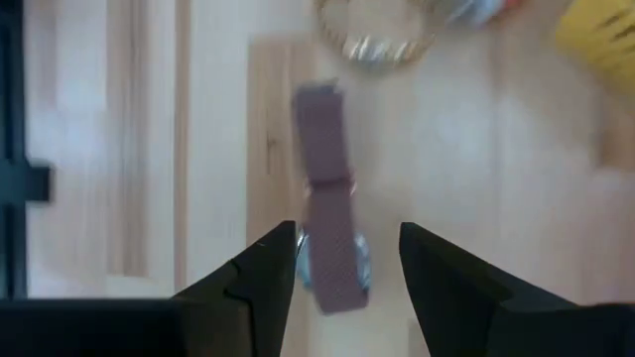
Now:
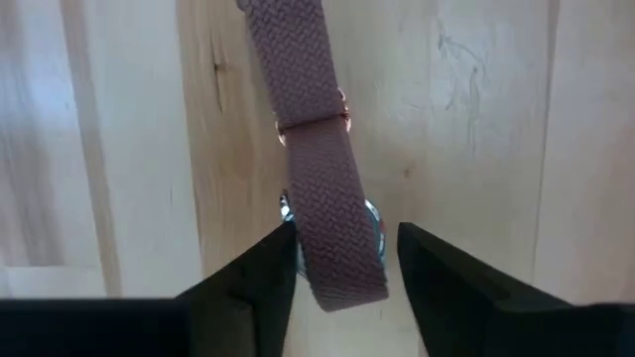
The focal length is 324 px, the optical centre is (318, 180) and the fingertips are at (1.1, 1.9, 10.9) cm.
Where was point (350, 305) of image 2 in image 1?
[342, 311]
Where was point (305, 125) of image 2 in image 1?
[325, 185]
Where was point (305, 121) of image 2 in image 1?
[325, 181]
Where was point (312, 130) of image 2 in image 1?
[328, 189]
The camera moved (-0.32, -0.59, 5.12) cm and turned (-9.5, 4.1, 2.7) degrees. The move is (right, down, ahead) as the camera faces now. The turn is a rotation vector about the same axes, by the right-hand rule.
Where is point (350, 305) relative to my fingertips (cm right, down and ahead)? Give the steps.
Match in image 1: (342, 311)
Lens distortion: small
Corrected for the turn = (342, 311) rotated by (9.5, -4.1, -2.7) degrees = (323, 251)
Shift in y = 251 - 305 = -54 px
Pixels from centre = 251 - 180 = 71 px
Depth = (focal length * move down - pixels from centre * move ahead) / shift = (324 * (-0.59) - 71 * 5.12) / (-54) = (-191.16 - 363.52) / (-54) = -554.68 / (-54) = 10.3 cm
Right of the camera = (x - centre x) * depth / focal length = (350 - 318) * 10.3 / 324 = 1.0 cm
Down from the camera = (y - centre y) * depth / focal length = (305 - 180) * 10.3 / 324 = 4.0 cm
Offset = (right, down, depth) - fingertips = (1.0, 4.0, 10.3) - (1.1, 1.9, 10.9) = (-0.1, 2.1, -0.6) cm
Between the fingers? maybe
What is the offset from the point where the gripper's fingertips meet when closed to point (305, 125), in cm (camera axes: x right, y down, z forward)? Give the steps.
Match in image 1: (325, 185)
Lens distortion: small
Corrected for the turn = (325, 185) rotated by (9.5, -4.1, -2.7) degrees = (301, 131)
Shift in y = 131 - 125 = 6 px, too small to triangulate
Estimated depth ~ 10.9 cm
Right of the camera = (x - centre x) * depth / focal length = (305 - 318) * 10.9 / 324 = -0.4 cm
Down from the camera = (y - centre y) * depth / focal length = (125 - 180) * 10.9 / 324 = -1.9 cm
Offset = (right, down, depth) - fingertips = (-0.4, -1.9, 10.9) - (1.1, 1.9, 10.9) = (-1.5, -3.8, 0.0) cm
Between the fingers? no
